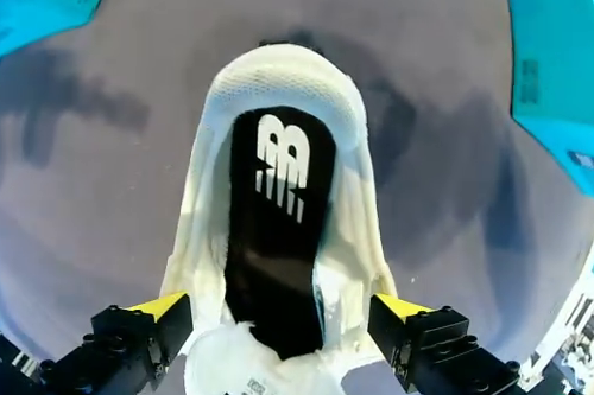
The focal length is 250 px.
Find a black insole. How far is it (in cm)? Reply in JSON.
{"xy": [282, 146], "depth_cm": 13.1}
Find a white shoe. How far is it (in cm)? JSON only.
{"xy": [279, 263], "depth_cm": 15.0}
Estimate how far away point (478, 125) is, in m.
0.168
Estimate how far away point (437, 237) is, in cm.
19.9
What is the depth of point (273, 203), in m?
0.142
